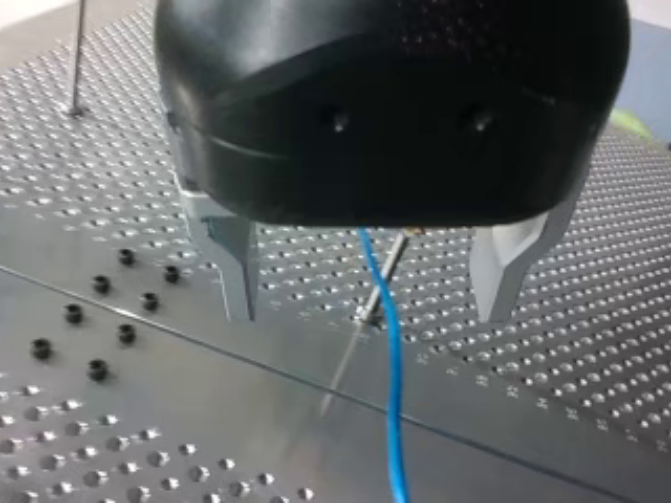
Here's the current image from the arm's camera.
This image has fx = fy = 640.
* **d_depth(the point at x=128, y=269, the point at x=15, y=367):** 8.2 cm
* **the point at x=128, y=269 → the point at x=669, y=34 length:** 105.6 cm
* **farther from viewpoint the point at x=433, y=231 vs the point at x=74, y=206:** the point at x=433, y=231
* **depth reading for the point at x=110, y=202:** 43.9 cm
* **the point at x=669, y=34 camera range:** 109.7 cm
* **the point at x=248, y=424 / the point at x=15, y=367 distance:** 11.7 cm
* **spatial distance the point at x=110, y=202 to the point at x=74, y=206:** 2.5 cm
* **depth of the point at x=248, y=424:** 32.0 cm
